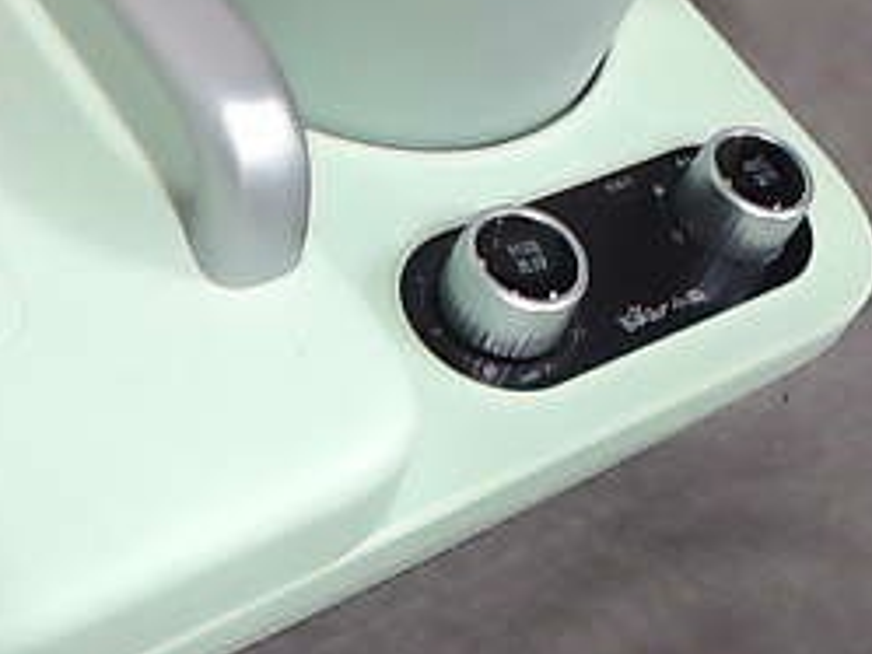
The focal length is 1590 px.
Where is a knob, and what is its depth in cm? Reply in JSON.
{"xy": [513, 281], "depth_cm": 37.6}
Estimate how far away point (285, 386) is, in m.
0.317
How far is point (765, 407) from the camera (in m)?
0.482
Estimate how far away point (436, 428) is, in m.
0.365
